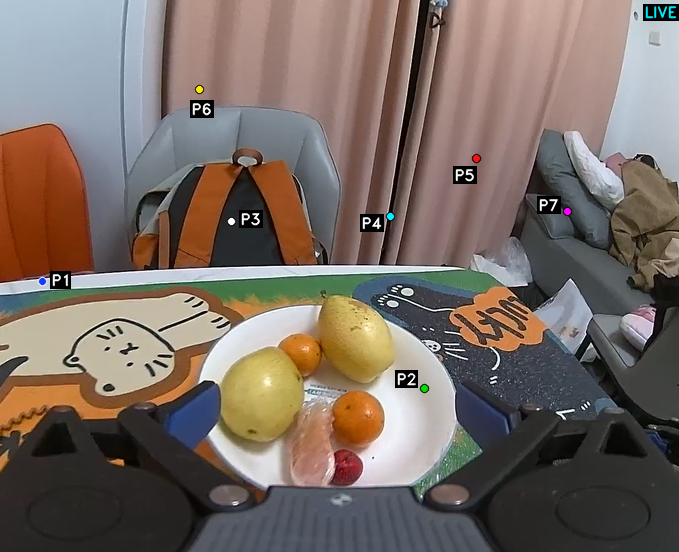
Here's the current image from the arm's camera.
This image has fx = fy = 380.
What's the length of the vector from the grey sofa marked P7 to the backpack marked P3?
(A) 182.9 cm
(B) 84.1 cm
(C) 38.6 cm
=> A
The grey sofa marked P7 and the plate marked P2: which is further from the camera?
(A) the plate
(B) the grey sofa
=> B
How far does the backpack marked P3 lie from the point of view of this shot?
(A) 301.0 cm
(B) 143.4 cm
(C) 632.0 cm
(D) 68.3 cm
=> D
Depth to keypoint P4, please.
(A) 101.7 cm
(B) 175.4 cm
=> B
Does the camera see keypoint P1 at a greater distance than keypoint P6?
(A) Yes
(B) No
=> B
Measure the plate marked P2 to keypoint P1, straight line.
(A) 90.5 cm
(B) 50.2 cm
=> B
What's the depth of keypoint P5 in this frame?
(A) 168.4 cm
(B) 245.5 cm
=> A
